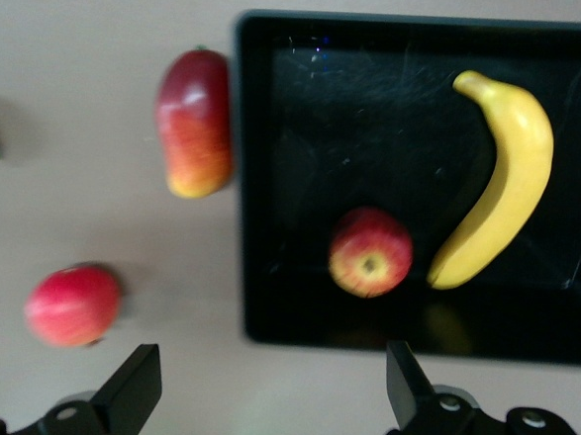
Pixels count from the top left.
Suppose a bug flipped the camera feed horizontally. Would the apple located at (371, 253) then show up to the right or left of the round red fruit located at (73, 305)? Answer in JSON.
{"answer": "left"}
Suppose the round red fruit located at (73, 305) is moved to where the apple located at (371, 253) now sits. Which way does it go in the image, left or right? Answer in JSON.
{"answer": "right"}
